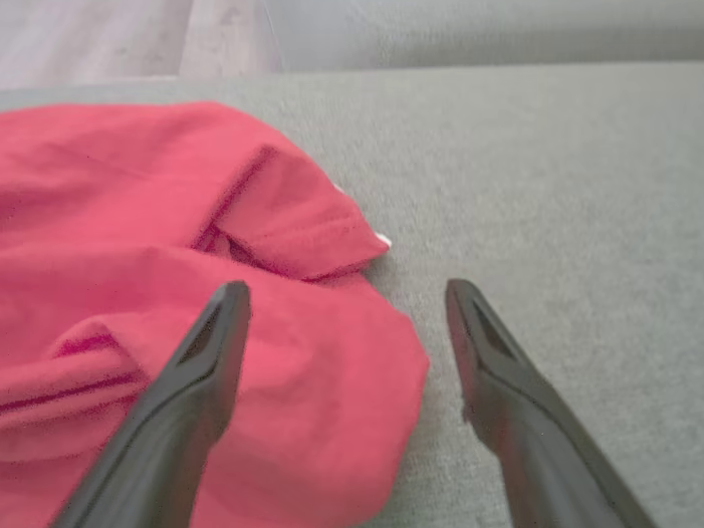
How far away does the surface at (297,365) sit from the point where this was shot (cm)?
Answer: Maybe 12.4 cm.
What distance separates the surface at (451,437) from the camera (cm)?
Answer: 14.6 cm, roughly.
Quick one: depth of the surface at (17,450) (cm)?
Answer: Looks like 11.3 cm.
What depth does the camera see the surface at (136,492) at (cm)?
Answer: About 6.2 cm from the camera.
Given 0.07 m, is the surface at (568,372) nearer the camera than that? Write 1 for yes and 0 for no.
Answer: 0
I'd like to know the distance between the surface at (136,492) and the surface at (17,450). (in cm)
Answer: That's roughly 7.4 cm.
